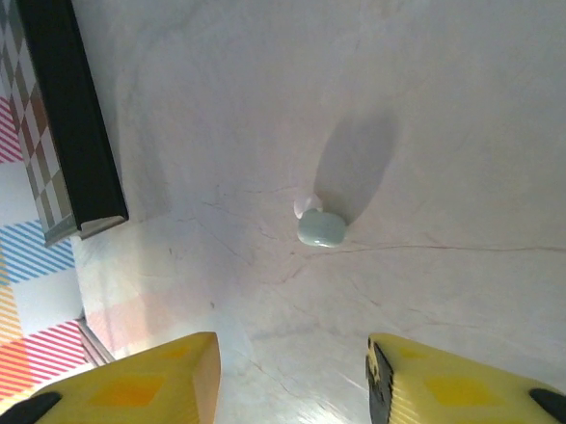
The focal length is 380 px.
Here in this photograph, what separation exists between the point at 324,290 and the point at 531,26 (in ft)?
0.406

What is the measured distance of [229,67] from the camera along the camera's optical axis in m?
0.193

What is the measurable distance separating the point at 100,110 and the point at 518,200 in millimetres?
341

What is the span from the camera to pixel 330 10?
0.141 m

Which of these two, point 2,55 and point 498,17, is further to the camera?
point 2,55

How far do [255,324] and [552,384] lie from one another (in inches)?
5.91

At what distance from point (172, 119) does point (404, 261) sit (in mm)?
178

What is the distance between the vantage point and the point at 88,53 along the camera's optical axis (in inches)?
13.25

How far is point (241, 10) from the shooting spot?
0.582 ft

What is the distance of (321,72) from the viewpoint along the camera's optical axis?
0.150 metres

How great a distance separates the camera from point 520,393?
0.061 meters

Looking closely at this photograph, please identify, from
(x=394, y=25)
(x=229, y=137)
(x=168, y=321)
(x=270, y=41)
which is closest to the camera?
(x=394, y=25)

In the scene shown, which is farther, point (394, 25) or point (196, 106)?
point (196, 106)

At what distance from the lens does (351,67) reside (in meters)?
0.140

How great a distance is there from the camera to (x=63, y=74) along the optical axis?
0.329 m

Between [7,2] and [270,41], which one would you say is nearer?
[270,41]

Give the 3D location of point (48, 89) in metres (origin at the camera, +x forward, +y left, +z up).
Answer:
(0.322, 0.200, 0.105)

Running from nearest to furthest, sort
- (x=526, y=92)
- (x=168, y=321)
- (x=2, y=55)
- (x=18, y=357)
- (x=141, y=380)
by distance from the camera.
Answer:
(x=141, y=380) < (x=526, y=92) < (x=168, y=321) < (x=2, y=55) < (x=18, y=357)

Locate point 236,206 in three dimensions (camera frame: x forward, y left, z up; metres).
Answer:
(0.214, 0.026, 0.003)

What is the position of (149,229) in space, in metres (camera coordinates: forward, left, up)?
(0.314, 0.110, -0.015)

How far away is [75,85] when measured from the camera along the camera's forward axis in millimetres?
334

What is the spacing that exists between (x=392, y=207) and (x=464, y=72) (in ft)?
0.165

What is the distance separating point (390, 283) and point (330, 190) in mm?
45
